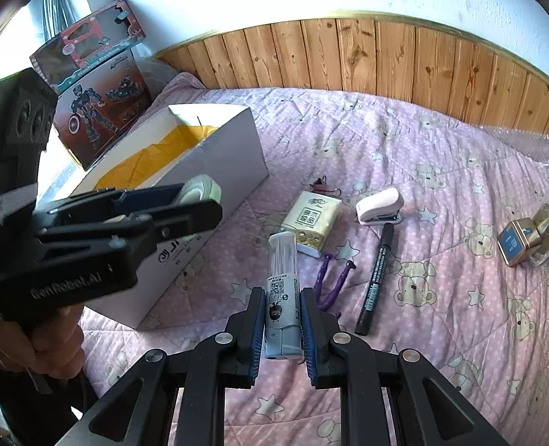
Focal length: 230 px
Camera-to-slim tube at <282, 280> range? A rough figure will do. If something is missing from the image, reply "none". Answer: 0.12 m
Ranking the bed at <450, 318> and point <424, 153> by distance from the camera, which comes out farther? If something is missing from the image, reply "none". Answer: Point <424, 153>
